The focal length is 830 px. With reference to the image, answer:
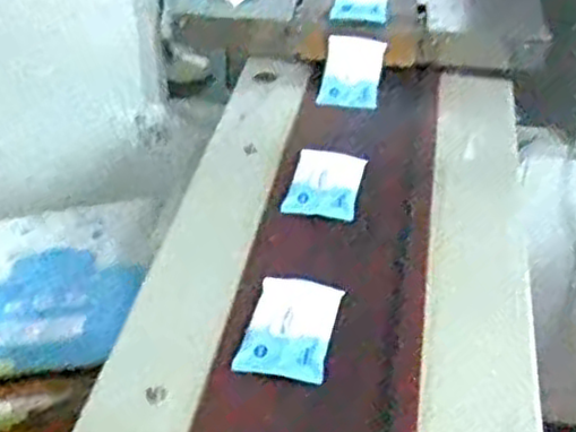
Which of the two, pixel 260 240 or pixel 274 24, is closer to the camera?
pixel 260 240

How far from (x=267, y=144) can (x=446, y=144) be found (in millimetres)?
476

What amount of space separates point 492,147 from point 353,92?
0.344 metres

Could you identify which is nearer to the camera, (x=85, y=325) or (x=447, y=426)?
(x=447, y=426)

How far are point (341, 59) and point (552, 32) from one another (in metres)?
0.352

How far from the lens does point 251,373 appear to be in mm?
806

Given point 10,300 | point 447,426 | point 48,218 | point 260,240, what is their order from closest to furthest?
point 447,426 < point 260,240 < point 10,300 < point 48,218

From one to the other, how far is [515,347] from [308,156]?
0.473 meters

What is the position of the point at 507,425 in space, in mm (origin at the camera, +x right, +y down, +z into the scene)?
(195, 187, 724)

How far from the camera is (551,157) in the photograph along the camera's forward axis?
154.5 centimetres

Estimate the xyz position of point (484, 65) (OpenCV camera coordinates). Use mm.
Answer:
(362, -278, 1512)

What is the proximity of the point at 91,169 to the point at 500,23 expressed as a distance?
829 mm

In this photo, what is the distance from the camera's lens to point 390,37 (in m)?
1.428

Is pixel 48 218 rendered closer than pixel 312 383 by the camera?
No

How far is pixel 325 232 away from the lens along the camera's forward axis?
102.5cm

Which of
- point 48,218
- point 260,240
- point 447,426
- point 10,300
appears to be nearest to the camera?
point 447,426

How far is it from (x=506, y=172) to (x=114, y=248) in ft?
2.390

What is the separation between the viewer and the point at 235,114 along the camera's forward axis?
1.333 meters

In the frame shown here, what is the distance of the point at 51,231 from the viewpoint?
1.480 metres

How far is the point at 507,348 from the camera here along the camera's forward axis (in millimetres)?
764

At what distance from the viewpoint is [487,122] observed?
1.516 metres

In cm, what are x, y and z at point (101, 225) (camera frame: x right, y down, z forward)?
(-32.0, 1.7, 146.3)

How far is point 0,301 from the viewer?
1.219m
